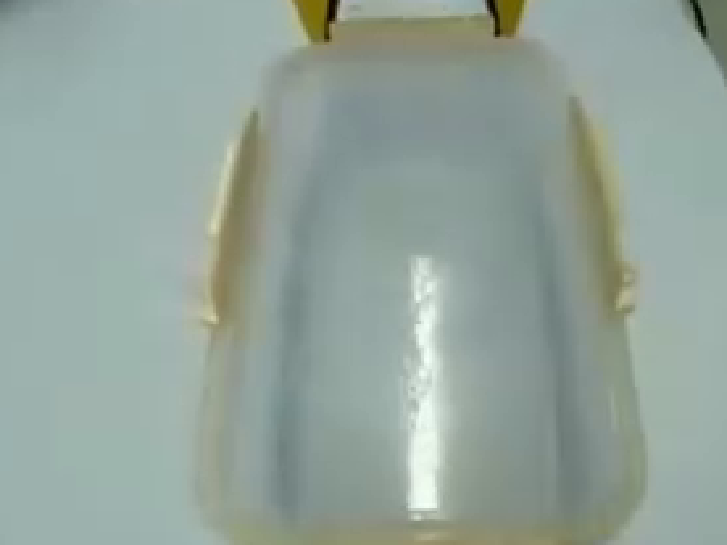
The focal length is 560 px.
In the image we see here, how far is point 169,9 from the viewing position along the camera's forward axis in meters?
0.362

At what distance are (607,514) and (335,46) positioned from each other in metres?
0.203

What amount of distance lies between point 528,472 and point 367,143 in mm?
152

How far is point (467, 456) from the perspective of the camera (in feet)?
0.601

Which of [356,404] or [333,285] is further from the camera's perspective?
[333,285]

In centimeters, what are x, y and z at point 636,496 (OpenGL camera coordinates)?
(9.5, -7.8, -16.8)

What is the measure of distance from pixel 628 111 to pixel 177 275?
23.6 centimetres

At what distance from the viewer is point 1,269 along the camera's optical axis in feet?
0.852

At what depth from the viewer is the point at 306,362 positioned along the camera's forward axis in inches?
8.26

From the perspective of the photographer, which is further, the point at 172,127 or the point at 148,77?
the point at 148,77

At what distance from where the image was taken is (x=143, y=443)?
0.203 m

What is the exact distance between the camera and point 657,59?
0.917 ft

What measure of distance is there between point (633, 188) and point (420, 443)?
0.152 metres

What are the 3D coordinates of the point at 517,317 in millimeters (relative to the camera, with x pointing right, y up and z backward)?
(58, -17, -206)

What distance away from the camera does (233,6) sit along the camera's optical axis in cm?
34.9

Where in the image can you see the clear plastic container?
(417, 304)

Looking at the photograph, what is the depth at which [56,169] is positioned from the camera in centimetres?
29.0

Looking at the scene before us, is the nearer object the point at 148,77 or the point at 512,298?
the point at 512,298
